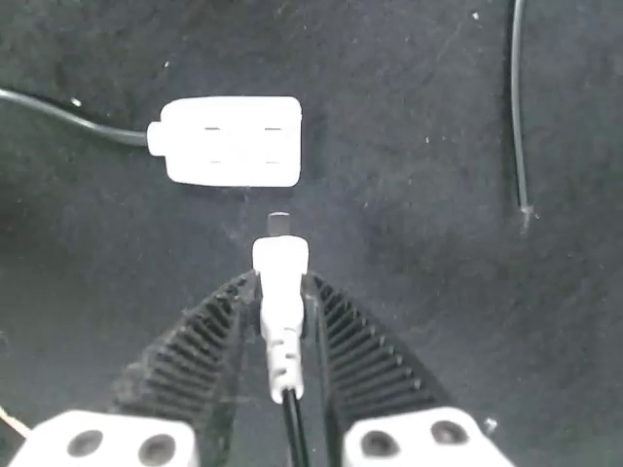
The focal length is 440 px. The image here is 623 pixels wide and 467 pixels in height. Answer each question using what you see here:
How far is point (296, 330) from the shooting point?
0.118 meters

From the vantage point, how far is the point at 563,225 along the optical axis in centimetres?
19.2

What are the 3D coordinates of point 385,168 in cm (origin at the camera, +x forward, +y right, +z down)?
(18.1, 3.3, -2.4)

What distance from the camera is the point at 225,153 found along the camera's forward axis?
0.532 feet

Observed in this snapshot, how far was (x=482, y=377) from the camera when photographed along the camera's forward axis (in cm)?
22.3

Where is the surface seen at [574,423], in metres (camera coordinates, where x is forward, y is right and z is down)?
(0.237, 0.144, 0.106)

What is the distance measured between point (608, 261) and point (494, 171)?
2.82 inches

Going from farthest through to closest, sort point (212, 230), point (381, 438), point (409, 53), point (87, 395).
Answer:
point (87, 395), point (212, 230), point (409, 53), point (381, 438)

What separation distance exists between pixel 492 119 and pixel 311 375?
13.8 cm

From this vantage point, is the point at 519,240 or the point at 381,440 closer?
the point at 381,440

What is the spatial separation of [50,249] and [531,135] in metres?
0.207

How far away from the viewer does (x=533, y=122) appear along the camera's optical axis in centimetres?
17.5

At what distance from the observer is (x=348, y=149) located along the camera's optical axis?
0.178 m

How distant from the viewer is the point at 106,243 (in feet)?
0.629

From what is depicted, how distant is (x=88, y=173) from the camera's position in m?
0.180

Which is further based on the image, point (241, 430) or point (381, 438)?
point (241, 430)
